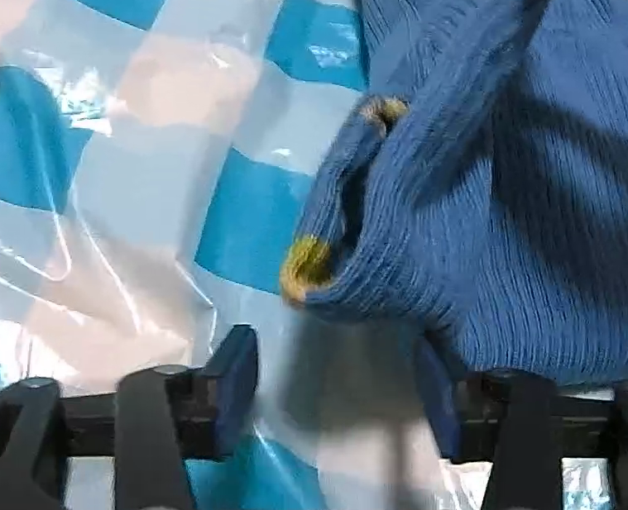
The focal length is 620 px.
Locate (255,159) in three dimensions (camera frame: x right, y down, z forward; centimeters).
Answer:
(-2.3, -3.7, 23.6)

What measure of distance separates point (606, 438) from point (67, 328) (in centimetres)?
15.6

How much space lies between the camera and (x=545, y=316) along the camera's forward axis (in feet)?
0.651

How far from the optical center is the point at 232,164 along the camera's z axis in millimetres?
231

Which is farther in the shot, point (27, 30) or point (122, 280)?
point (27, 30)

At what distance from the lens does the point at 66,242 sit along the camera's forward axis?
19.7 centimetres

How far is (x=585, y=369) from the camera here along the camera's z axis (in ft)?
0.645

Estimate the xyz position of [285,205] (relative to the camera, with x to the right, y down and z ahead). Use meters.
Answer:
(-0.011, -0.019, 0.230)

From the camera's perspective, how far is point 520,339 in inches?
7.61

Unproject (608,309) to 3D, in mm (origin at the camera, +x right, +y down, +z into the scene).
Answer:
(105, 21, 203)

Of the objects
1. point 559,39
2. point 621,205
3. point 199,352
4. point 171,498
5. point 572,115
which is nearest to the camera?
point 171,498

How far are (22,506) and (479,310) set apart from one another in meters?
0.160

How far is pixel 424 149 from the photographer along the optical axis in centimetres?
15.7

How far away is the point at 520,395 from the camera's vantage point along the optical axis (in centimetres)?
9.6

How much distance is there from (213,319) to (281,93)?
11.1 centimetres

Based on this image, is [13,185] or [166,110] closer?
[13,185]

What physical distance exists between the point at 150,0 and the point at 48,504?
0.255m

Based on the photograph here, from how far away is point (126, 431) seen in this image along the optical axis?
3.33 inches

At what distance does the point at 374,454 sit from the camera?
18.8 centimetres

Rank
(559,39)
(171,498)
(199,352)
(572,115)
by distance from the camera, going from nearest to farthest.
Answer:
(171,498), (199,352), (572,115), (559,39)

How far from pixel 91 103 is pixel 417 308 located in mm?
153

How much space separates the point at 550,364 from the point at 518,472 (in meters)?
0.131

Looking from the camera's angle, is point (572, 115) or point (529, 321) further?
point (572, 115)
